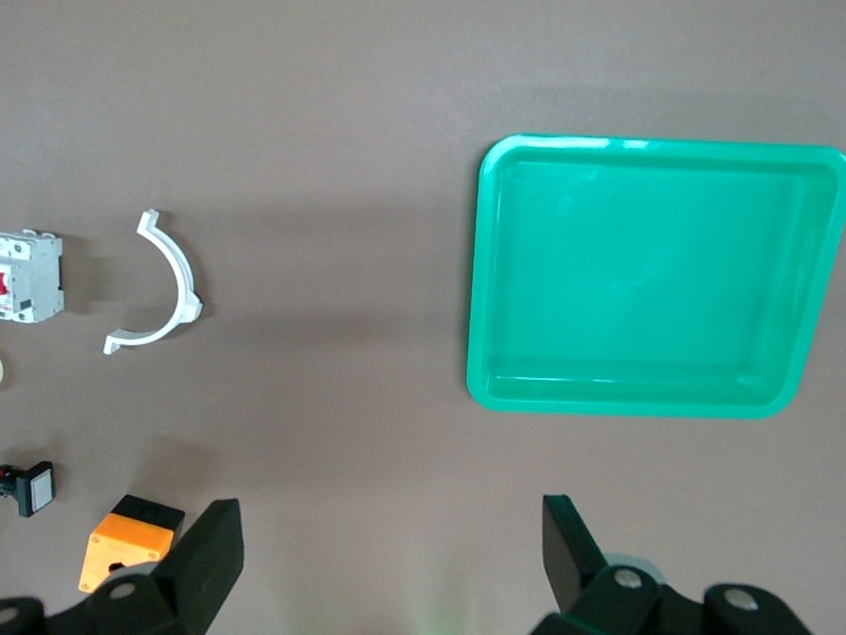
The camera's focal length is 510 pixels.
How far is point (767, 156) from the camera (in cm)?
44.2
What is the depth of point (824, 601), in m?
0.623
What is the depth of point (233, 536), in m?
0.144
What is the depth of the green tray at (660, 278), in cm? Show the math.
Real size ≈ 26.8 cm
Edges: (651, 416), (662, 140)
Size in pixels = √((662 − 651)² + (416 − 140)²) = 276 px
Distance = focal length × real size ÷ size in pixels = 510 × 26.8 ÷ 276 = 49.5 cm
